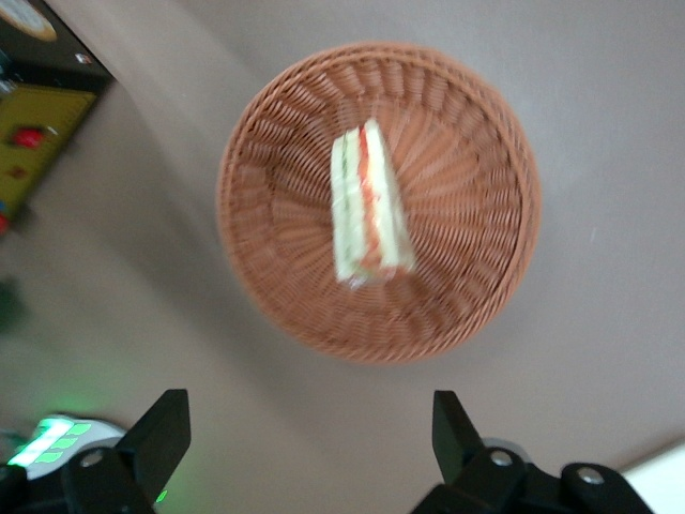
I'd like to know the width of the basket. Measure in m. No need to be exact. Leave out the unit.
0.29
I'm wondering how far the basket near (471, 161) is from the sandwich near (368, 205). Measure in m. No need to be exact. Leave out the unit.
0.12
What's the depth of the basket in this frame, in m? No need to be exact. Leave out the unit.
0.38
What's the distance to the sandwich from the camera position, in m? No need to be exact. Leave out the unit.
0.33
